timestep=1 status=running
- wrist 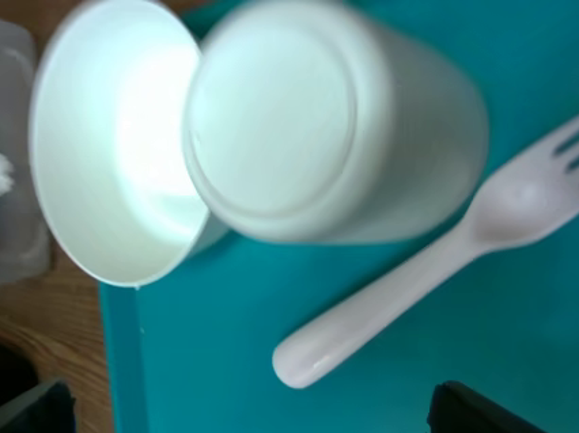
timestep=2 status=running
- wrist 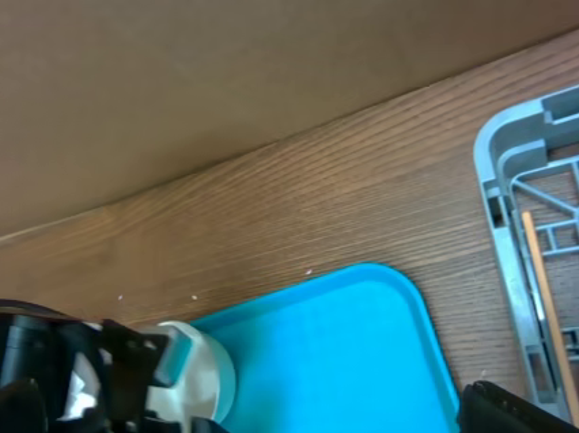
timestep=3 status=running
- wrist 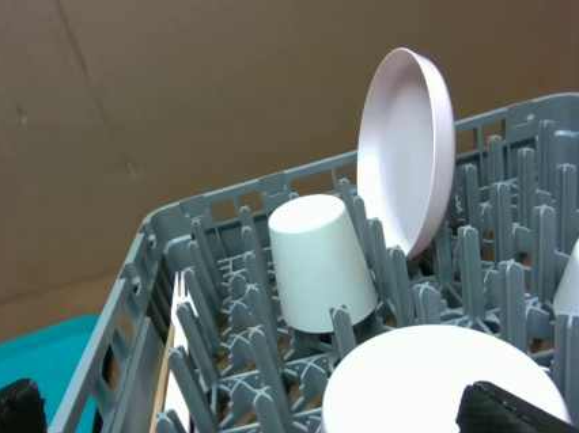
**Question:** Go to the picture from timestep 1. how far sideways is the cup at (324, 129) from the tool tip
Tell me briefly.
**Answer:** About 1.6 centimetres right, I think.

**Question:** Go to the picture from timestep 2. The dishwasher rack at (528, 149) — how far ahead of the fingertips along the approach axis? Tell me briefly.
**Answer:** About 21.6 centimetres, forward only.

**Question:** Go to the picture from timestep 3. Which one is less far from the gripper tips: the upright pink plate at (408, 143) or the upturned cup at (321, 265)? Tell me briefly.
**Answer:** The nearer one: the upturned cup.

